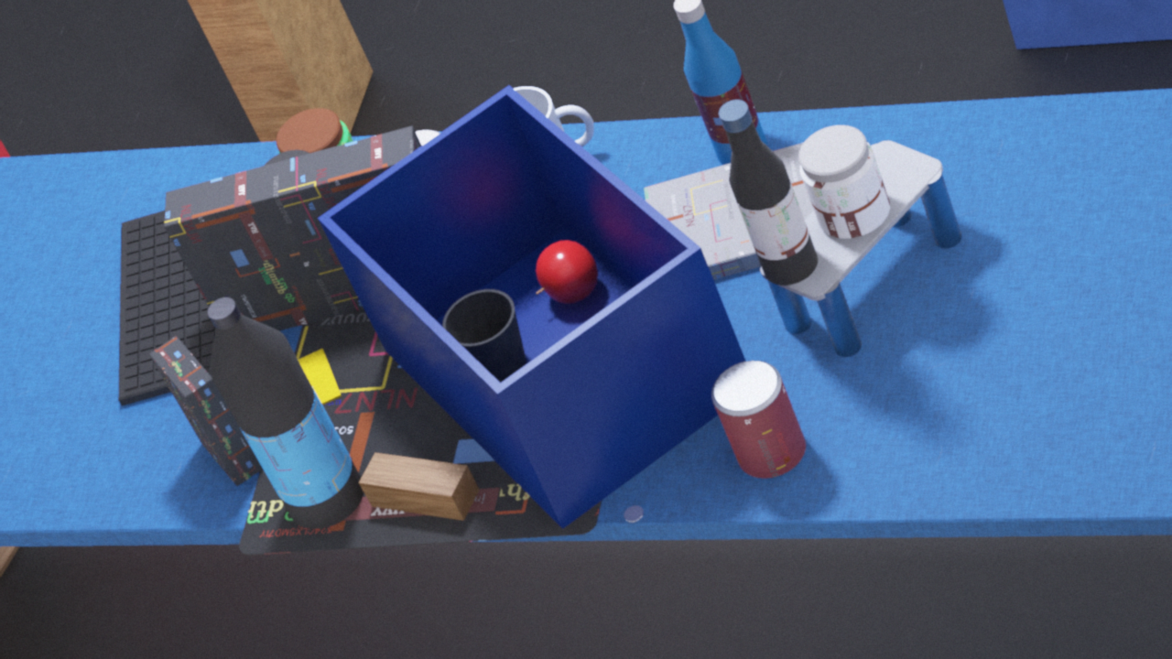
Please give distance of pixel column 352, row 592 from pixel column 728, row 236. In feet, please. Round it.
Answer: 4 ft
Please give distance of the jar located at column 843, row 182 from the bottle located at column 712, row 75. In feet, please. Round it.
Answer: 1 ft
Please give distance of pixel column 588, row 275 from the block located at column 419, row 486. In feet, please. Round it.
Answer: 1 ft
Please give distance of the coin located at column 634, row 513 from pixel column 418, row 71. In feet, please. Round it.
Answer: 6 ft
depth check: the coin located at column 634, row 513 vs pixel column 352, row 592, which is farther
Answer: Pixel column 352, row 592
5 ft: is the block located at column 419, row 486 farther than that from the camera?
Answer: Yes
